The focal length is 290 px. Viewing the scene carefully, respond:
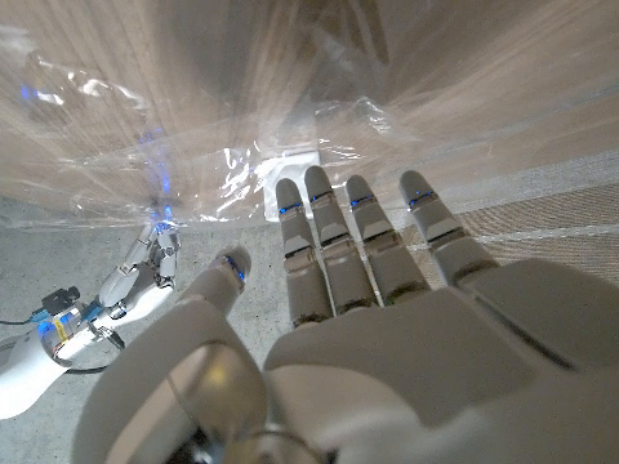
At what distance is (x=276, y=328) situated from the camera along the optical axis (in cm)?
98.5

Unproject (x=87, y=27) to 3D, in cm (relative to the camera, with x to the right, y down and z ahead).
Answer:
(-7.4, -6.2, 8.6)

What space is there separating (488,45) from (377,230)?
93 mm

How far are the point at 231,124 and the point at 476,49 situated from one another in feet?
0.41

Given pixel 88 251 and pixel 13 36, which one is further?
pixel 88 251

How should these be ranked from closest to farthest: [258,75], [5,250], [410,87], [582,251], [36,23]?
1. [36,23]
2. [258,75]
3. [410,87]
4. [582,251]
5. [5,250]

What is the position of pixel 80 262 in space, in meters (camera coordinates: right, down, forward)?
(-0.734, 0.089, 0.810)

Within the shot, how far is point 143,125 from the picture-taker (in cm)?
15.6

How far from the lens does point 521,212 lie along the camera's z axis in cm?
54.1

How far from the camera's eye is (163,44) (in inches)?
3.96

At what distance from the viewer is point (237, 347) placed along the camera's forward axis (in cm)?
5.8

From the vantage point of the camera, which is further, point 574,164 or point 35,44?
point 574,164

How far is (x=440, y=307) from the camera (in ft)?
0.22

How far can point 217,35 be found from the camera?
0.10m

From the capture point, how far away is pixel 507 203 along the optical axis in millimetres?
562

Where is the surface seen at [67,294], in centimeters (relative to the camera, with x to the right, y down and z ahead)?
(-33.5, 8.0, 34.7)

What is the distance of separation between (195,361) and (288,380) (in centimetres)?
2.0

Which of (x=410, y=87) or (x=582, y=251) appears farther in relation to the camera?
(x=582, y=251)

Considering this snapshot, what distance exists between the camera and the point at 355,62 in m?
0.14

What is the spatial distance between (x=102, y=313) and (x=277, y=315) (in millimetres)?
682

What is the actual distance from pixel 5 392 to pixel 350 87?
0.50 metres

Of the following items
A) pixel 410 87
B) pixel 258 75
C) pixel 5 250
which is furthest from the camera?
pixel 5 250

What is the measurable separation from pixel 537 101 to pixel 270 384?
255 millimetres
